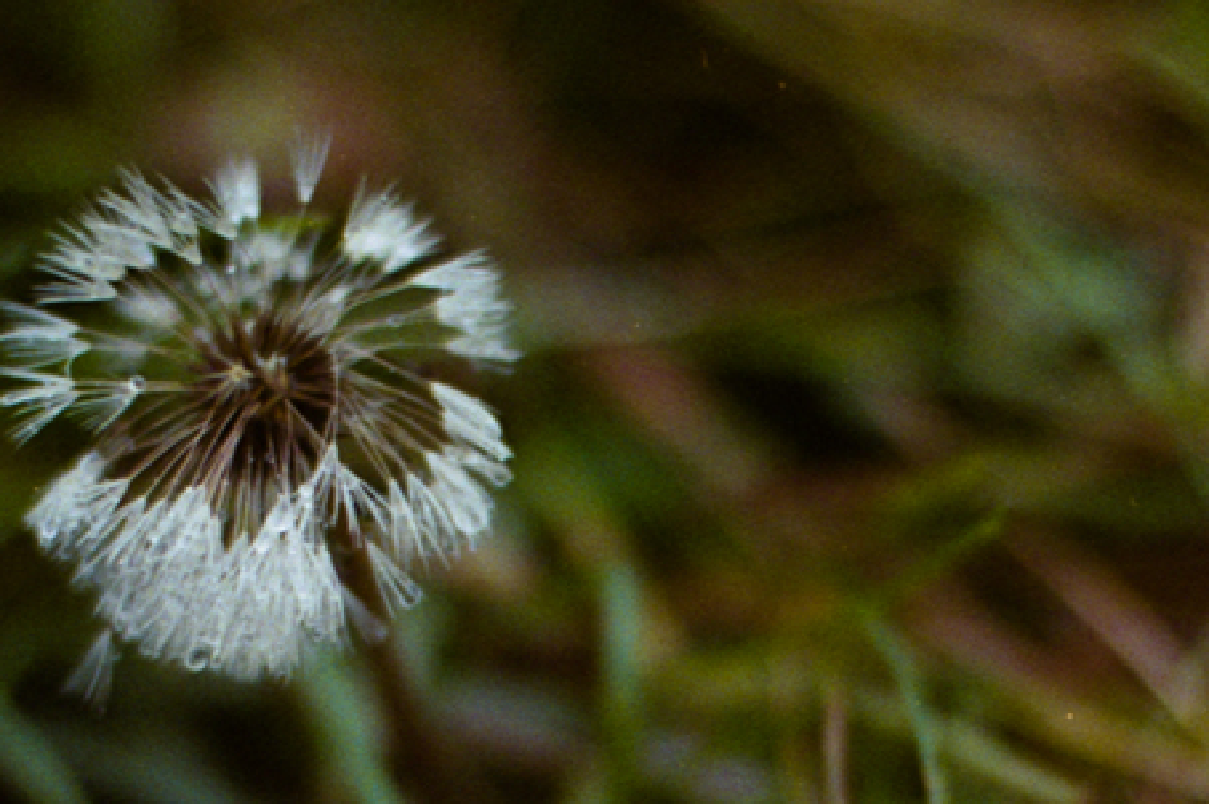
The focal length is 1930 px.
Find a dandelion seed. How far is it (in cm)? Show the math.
Position in the image: (254, 416)
Endpoints: (177, 661), (326, 150)
Size in the image = sqrt((326 - 177)^2 + (661 - 150)^2) = 532 px
Real size: about 3.9 cm
Distance = focal length * real size / size in the image = 1930 * 3.9 / 532 = 14.1 cm
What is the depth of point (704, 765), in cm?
19.5
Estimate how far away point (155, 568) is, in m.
0.133
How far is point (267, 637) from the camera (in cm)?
13.1
